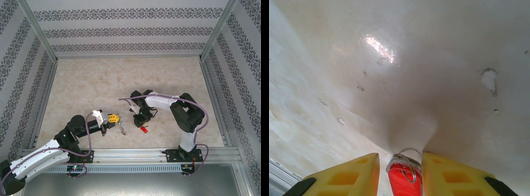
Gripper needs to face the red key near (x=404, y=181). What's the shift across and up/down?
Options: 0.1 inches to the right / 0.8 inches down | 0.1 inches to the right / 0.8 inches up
0.1 inches to the right / 0.8 inches down
